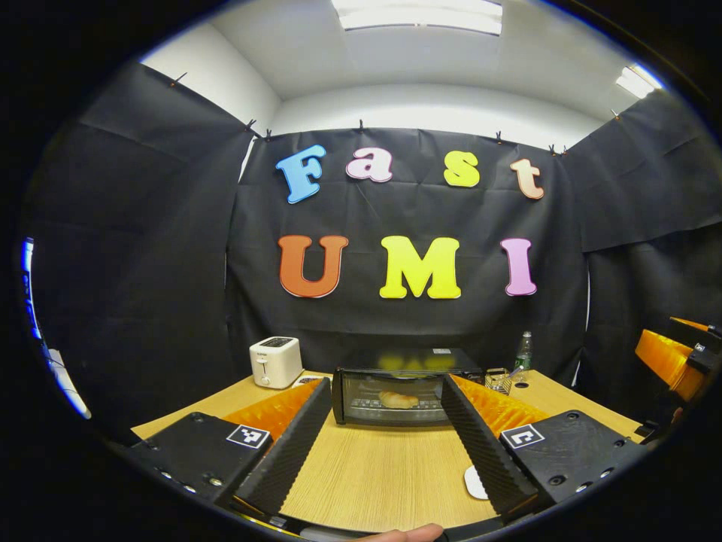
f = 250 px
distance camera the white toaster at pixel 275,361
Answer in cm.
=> 64.3 cm
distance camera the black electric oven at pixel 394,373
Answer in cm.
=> 45.8 cm
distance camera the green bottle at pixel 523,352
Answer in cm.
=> 64.5 cm
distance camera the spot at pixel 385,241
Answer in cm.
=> 100.4 cm
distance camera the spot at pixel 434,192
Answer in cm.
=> 103.3 cm
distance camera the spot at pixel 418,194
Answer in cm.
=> 103.6 cm
